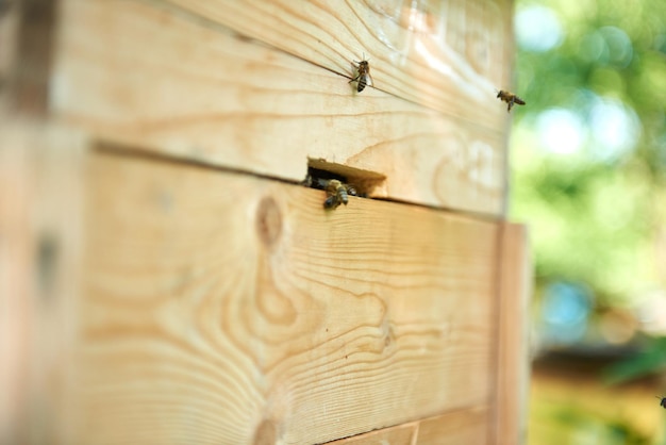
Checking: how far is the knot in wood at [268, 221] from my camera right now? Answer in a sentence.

The distance from the camera to the knot in wood at [268, 221] is 44.9 cm.

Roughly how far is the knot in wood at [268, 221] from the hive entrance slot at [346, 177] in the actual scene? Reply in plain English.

Straight-line distance, the knot in wood at [268, 221] to the hive entrance slot at [346, 177]: 8.2 cm.

